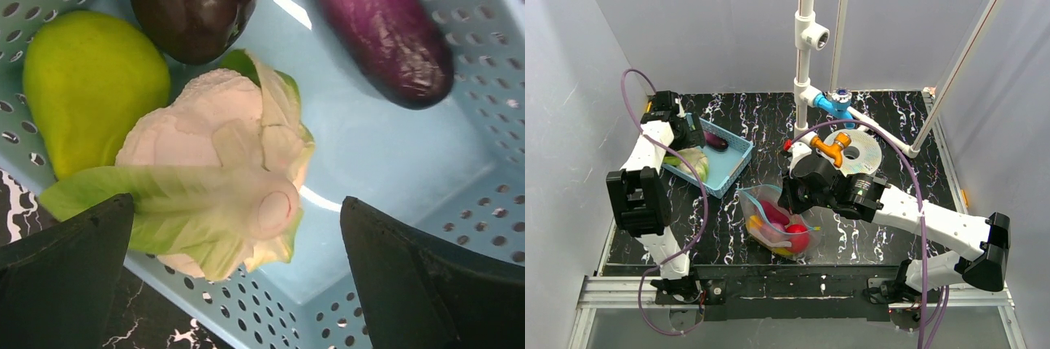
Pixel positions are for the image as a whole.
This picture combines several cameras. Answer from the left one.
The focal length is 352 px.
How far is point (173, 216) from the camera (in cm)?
15.2
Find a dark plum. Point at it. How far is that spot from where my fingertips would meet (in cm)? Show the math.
Where the fingertips would meet: at (235, 203), depth ≈ 14.9 cm
Dark plum: at (191, 1), depth ≈ 15.5 cm
Forward = object depth − fingertip depth = 15.5 − 14.9 = 0.6 cm
Right of the fingertips ≈ -2.0 cm
Down from the fingertips ≈ -8.9 cm
Total distance = √(forward² + right² + down²) = √(0.6² + (-2.0)² + (-8.9)²) = 9.1 cm
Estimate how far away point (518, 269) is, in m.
0.077
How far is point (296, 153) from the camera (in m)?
0.173
